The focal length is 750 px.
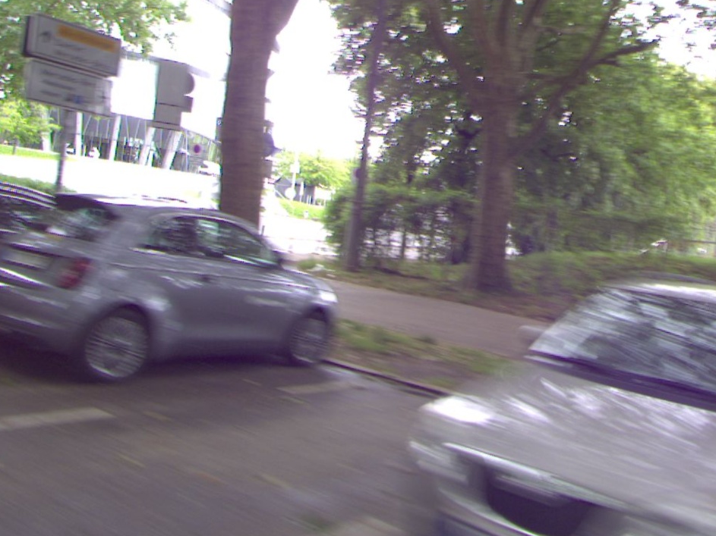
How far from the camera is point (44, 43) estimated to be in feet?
44.7

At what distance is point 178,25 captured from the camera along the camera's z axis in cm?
3637

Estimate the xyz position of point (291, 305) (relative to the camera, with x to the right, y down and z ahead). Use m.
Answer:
(-0.67, 0.37, 7.96)

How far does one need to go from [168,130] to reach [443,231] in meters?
6.97

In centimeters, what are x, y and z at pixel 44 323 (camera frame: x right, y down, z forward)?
(-236, 40, 618)

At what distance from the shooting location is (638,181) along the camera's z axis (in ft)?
89.2

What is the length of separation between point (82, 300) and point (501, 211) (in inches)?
440

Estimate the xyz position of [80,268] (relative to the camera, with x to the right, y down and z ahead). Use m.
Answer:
(-2.16, -0.01, 6.33)

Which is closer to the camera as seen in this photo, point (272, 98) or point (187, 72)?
point (272, 98)

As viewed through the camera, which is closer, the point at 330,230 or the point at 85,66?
the point at 85,66

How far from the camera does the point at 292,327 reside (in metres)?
8.00

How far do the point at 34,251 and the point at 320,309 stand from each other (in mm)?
3066

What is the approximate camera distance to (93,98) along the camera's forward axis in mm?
14447

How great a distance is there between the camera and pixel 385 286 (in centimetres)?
1667

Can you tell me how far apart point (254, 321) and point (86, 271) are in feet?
5.86

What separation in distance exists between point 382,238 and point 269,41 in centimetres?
888

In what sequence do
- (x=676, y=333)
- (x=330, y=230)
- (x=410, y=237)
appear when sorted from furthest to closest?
(x=330, y=230)
(x=410, y=237)
(x=676, y=333)

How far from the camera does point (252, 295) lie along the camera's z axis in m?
7.52

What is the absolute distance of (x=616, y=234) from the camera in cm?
1555

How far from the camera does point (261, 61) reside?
10.5m

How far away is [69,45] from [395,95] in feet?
34.8

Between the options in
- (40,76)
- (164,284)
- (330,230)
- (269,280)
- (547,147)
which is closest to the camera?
(164,284)

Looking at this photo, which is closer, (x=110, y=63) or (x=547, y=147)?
(x=110, y=63)
